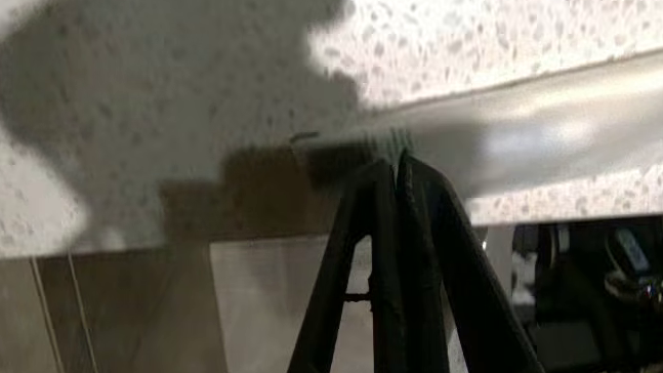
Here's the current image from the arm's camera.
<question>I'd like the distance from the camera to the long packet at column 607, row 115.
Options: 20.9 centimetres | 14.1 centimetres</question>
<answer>20.9 centimetres</answer>
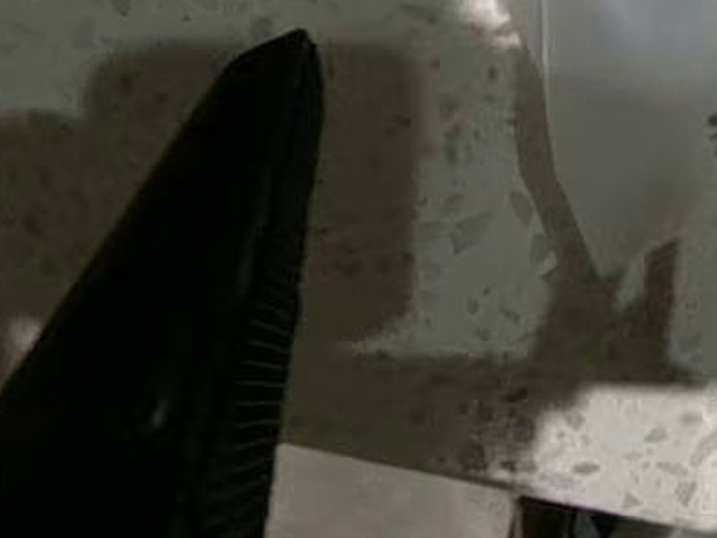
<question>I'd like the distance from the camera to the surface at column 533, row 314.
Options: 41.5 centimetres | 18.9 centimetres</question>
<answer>18.9 centimetres</answer>
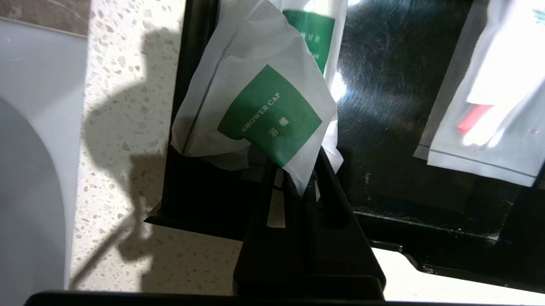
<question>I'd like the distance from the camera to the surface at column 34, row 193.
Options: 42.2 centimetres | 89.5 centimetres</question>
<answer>42.2 centimetres</answer>
